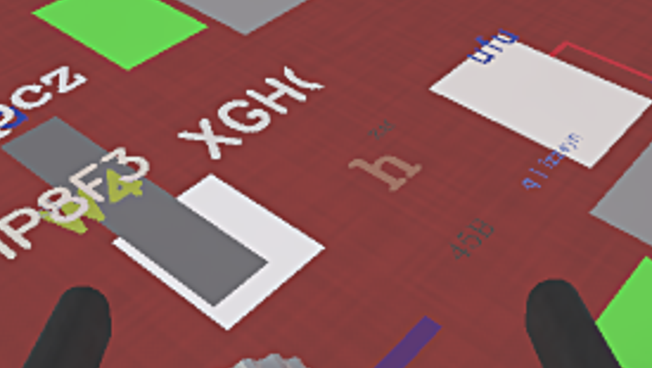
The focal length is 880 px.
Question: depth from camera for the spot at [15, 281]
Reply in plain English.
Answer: That's 0.222 m.

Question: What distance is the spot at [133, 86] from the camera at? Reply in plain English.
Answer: Roughly 0.284 m.

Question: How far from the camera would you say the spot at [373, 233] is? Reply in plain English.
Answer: I'd say 0.240 m.

